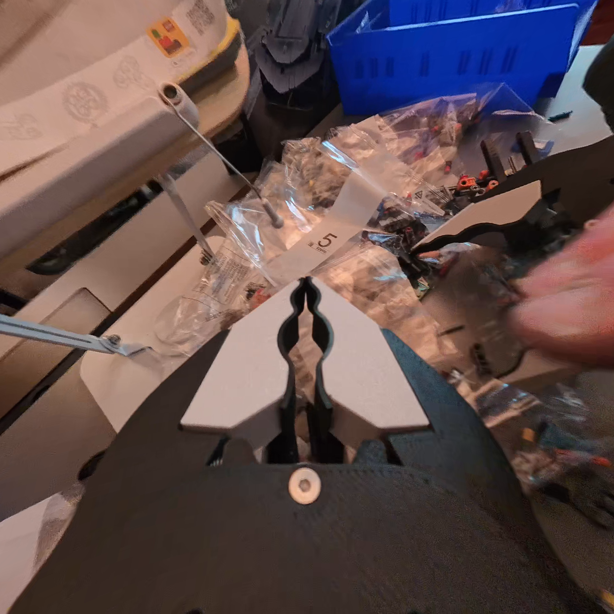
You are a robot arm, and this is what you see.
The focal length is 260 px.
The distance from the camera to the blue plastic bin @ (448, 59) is 12.4 inches.
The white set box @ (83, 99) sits 5.2 inches from the camera.
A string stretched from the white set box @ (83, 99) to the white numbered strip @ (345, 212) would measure 8.2 inches.
